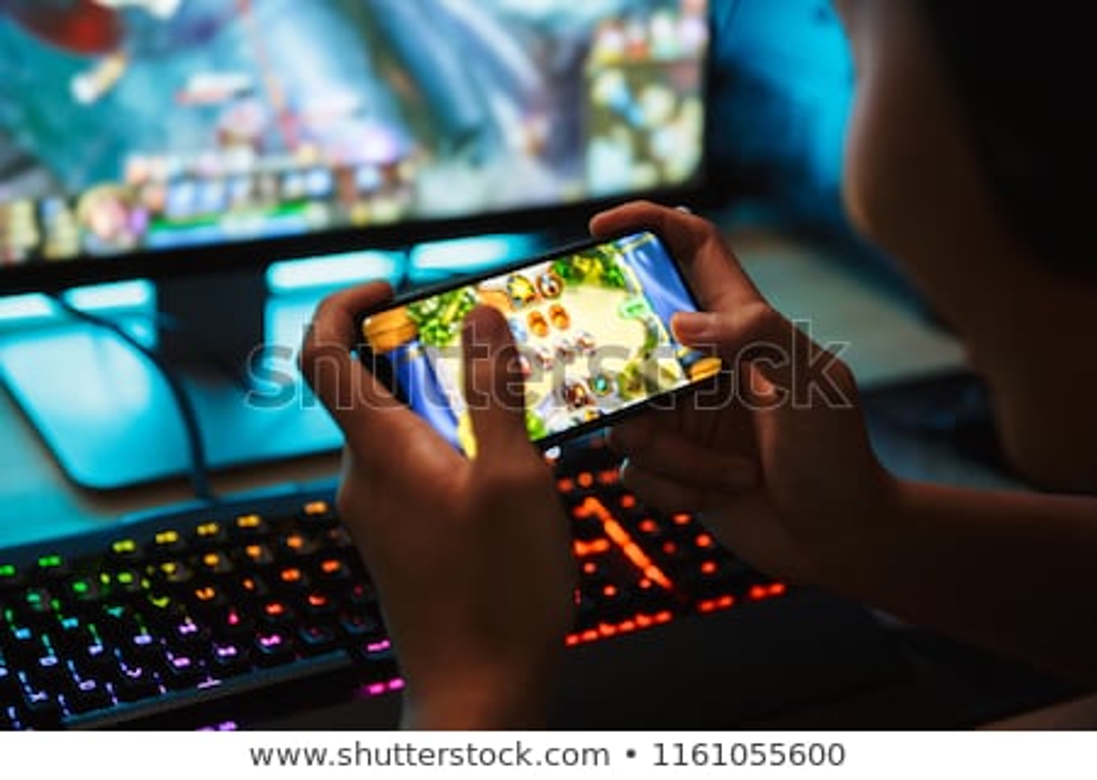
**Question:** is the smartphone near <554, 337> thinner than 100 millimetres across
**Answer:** yes

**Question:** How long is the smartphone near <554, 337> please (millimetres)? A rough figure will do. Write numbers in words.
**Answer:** one hundred forty-nine millimetres

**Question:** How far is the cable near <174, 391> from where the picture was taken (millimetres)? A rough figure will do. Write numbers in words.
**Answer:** one thousand one hundred twenty-four millimetres

